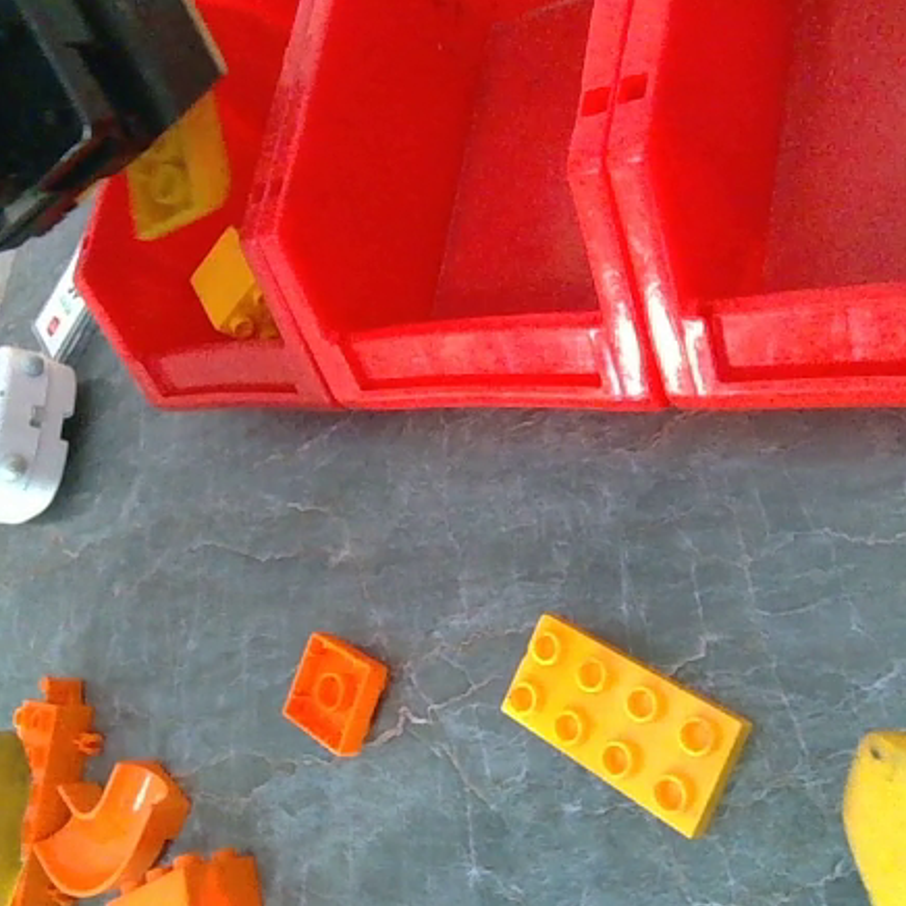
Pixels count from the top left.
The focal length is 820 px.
my fingertips and the flat yellow plate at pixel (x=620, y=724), less than 0.3 m apart?
=> yes
Is the target, the small orange square, left or right of where the fingers are? Answer in a sentence.
=> For alignment with the small orange square, the direction of travel is left.
What is the remaining forward travel for the fingers to reach the small orange square, in metres? Answer in a sentence.
=> The remaining forward travel before the fingers are even with the small orange square is 0.153 m.
